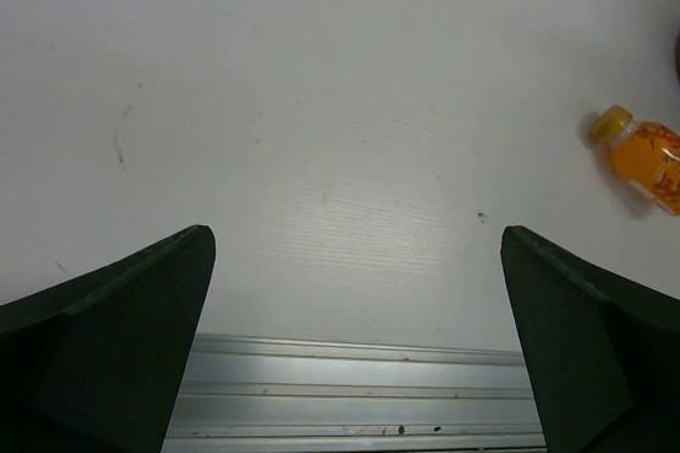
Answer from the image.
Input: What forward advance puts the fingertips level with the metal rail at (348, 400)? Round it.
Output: To be level with the metal rail at (348, 400), the gripper must still advance 0.02 m.
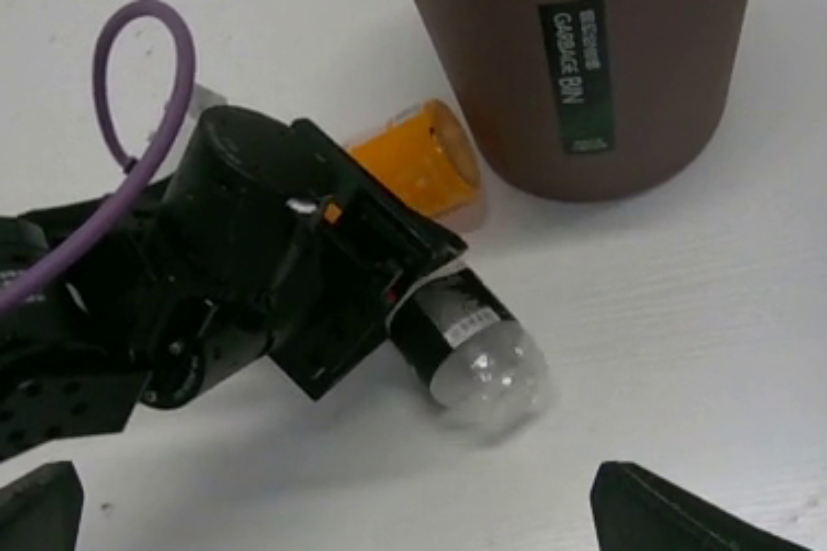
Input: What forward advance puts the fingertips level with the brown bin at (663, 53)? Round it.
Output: To be level with the brown bin at (663, 53), the gripper must still advance 0.28 m.
